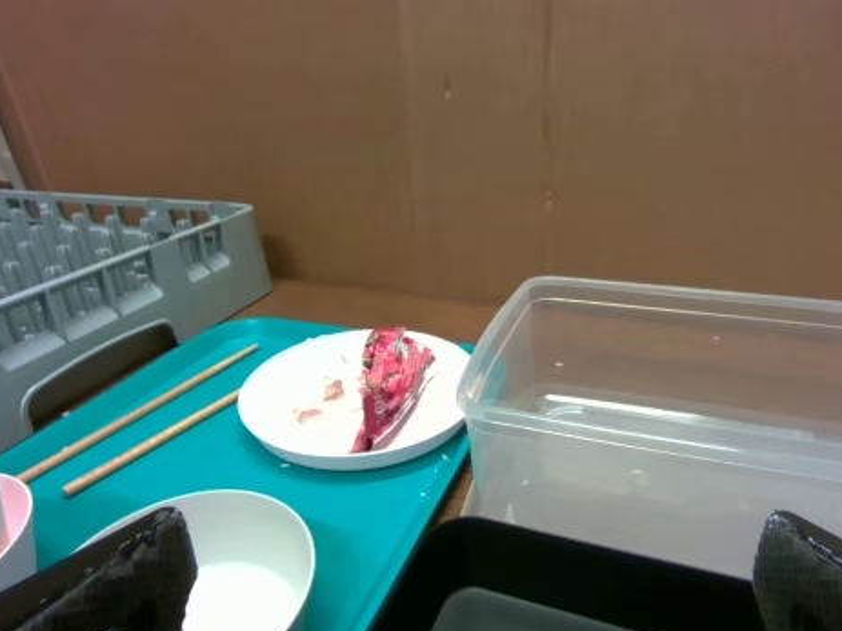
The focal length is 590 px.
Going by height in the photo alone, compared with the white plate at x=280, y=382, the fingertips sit lower.
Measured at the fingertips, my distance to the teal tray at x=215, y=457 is 37.2 cm.
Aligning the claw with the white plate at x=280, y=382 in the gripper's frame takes 15.6 cm to the left and 16.9 cm down.
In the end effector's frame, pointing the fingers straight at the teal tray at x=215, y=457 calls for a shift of 18.2 cm to the left and 18.6 cm down.
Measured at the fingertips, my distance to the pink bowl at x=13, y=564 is 30.2 cm.
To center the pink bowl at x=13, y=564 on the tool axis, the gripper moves 22.3 cm to the left and 15.2 cm down.
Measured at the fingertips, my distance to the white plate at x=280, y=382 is 41.1 cm.
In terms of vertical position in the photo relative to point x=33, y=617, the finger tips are further up.
